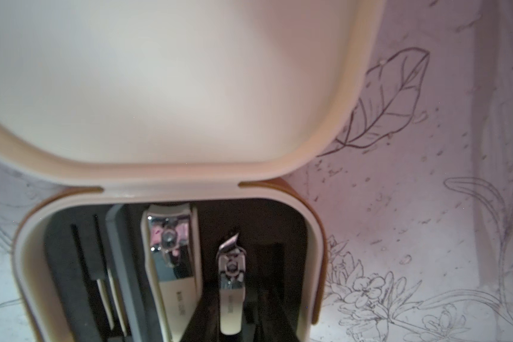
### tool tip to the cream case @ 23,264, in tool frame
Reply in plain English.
I'd say 0.070 m left, 0.035 m up and 0.017 m back.

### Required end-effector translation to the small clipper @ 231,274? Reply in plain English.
The fingertips need to go 0.004 m left, 0.019 m up and 0.007 m back.

